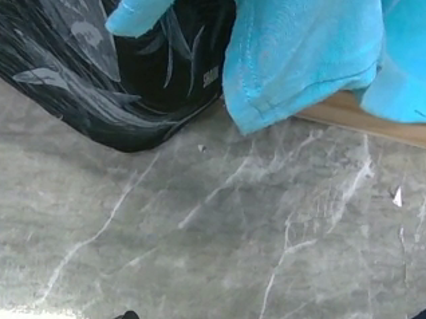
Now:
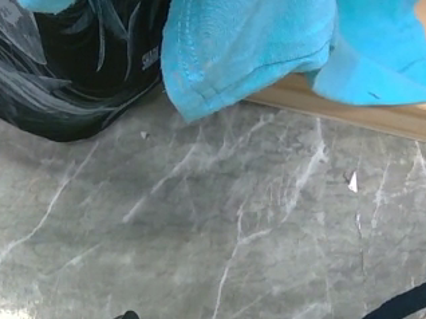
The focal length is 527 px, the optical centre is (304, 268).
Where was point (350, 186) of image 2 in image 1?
[394, 201]
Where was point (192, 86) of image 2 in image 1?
[249, 101]
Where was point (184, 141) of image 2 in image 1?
[237, 154]
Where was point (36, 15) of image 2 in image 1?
[116, 38]
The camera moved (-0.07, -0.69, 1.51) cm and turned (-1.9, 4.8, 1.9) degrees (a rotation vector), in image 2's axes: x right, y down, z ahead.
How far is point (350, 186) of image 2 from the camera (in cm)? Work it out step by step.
Same point in image 1: (394, 201)
Lens distortion: small
Corrected for the turn = (394, 201) rotated by (1.9, -4.8, -1.9) degrees = (347, 182)
Disparity in y = 182 − 186 = -4 px, too small to triangulate
Depth by eye ≈ 45.3 cm
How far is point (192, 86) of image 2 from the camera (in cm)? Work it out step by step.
Same point in image 1: (249, 101)
Lens distortion: small
Corrected for the turn = (249, 101) rotated by (1.9, -4.8, -1.9) degrees = (197, 82)
Disparity in x = 197 − 192 = 5 px, too small to triangulate
Depth by eye ≈ 20.3 cm
